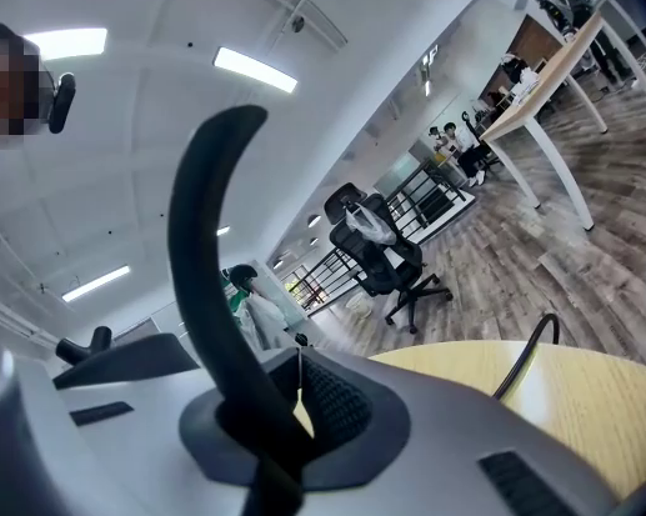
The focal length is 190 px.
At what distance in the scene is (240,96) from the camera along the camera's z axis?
232.6cm

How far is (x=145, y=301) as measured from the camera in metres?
3.124

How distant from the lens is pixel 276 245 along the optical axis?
16.760 feet

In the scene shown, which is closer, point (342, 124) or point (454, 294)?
point (454, 294)

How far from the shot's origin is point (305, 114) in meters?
3.216

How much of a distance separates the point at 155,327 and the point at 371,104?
238.01 inches

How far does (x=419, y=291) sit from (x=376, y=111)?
3005 millimetres

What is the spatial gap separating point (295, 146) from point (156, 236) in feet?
12.074

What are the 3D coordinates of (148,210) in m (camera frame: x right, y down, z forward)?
(-3.287, -0.919, 2.626)

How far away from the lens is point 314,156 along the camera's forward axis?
11.710 ft

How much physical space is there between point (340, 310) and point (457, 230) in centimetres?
242.3

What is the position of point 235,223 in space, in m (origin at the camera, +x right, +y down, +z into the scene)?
(-2.344, -0.955, 4.685)

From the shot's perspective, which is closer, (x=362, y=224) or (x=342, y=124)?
(x=362, y=224)

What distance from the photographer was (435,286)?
174.4 centimetres

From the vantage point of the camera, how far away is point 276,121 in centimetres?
322.0

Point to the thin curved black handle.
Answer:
(209,254)

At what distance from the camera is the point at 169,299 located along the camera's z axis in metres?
3.389
